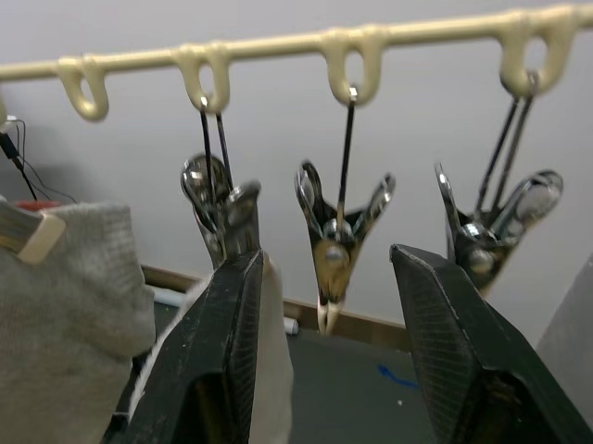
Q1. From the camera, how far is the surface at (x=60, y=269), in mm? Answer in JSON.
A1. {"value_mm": 149}

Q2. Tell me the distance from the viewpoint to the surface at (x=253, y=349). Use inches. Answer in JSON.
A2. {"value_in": 3.0}

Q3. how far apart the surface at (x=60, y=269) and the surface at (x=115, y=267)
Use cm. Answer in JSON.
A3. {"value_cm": 2.2}

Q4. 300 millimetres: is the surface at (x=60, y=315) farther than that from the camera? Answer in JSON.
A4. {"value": false}

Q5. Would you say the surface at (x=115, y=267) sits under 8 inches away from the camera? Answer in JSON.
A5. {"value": true}

